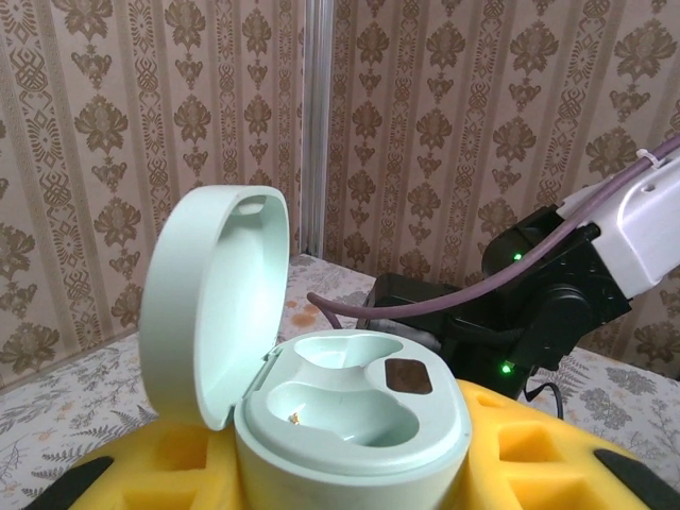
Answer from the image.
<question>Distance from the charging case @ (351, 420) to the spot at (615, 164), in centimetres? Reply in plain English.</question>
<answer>Going straight from the spot at (615, 164) to the charging case @ (351, 420) covers 68.5 centimetres.</answer>
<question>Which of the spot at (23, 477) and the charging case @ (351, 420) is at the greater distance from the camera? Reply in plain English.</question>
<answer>Of the spot at (23, 477) and the charging case @ (351, 420), the camera is farther from the spot at (23, 477).</answer>
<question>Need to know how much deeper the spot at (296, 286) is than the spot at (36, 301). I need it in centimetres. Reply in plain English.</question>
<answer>The spot at (296, 286) is farther from the camera than the spot at (36, 301) by 25.3 centimetres.</answer>
